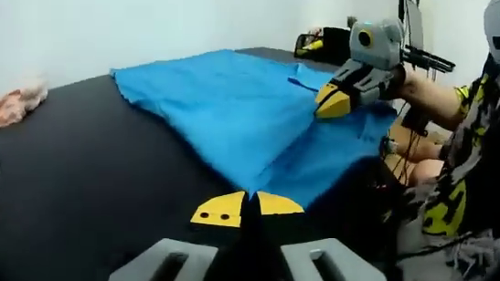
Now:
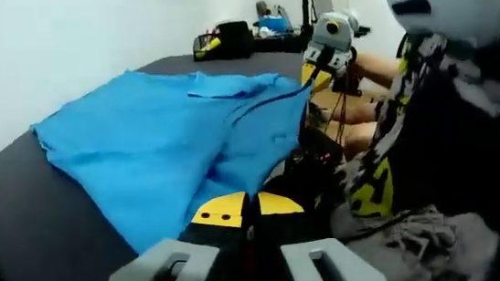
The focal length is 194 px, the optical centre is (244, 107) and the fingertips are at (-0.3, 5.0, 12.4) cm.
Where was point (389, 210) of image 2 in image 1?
[456, 230]
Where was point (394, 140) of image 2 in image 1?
[470, 168]
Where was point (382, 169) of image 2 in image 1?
[458, 191]
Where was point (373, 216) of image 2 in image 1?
[440, 235]
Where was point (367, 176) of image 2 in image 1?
[443, 196]
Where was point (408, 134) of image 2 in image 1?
[483, 162]
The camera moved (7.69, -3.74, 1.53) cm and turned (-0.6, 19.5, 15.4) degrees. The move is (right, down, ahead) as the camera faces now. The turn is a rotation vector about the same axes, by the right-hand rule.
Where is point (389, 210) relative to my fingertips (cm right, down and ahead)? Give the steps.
Match in image 1: (456, 230)
Lens distortion: too large to triangulate
Estimated depth: about 14.0 cm
Right of the camera: about 15.4 cm
Down from the camera: about 10.9 cm
Offset = (right, down, depth) - fingertips = (15.4, 10.9, 14.0) - (-0.3, 5.0, 12.4) = (15.7, 5.9, 1.6) cm
Is that point where the fingertips would close? no
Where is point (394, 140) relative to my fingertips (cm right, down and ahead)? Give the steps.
Match in image 1: (470, 168)
Lens distortion: too large to triangulate
Estimated depth: about 19.2 cm
Right of the camera: about 19.3 cm
Down from the camera: about 4.2 cm
Offset = (right, down, depth) - fingertips = (19.3, 4.2, 19.2) - (-0.3, 5.0, 12.4) = (19.6, -0.8, 6.8) cm
Is that point where the fingertips would close? no
